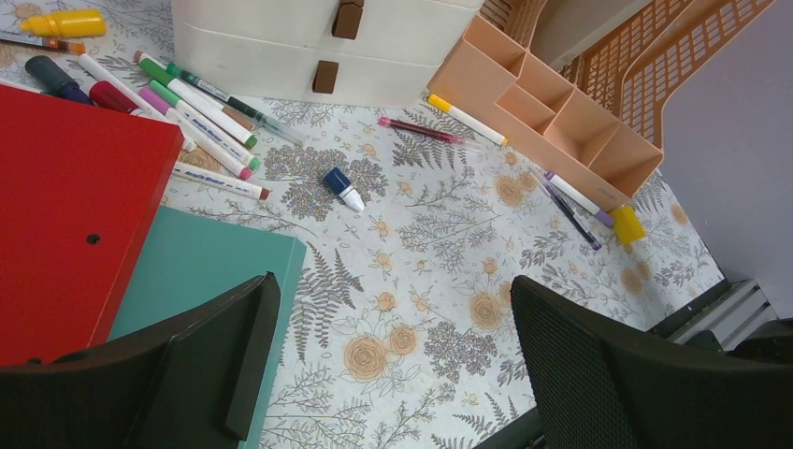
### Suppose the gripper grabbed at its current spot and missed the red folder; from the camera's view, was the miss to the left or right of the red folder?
right

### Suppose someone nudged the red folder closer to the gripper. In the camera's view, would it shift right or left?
right

